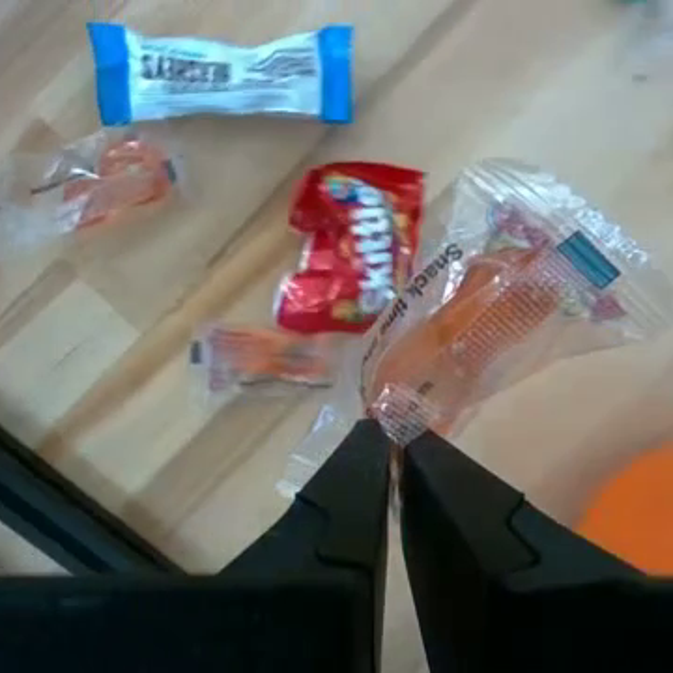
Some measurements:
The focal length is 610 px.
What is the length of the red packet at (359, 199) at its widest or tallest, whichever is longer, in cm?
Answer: 6.3 cm
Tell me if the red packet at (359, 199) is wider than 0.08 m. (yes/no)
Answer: no
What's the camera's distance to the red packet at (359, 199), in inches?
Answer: 8.6 in
